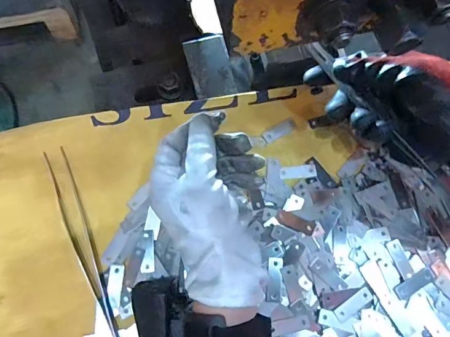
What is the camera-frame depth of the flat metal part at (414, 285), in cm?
33.0
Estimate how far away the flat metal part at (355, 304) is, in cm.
32.5
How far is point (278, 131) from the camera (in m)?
0.375
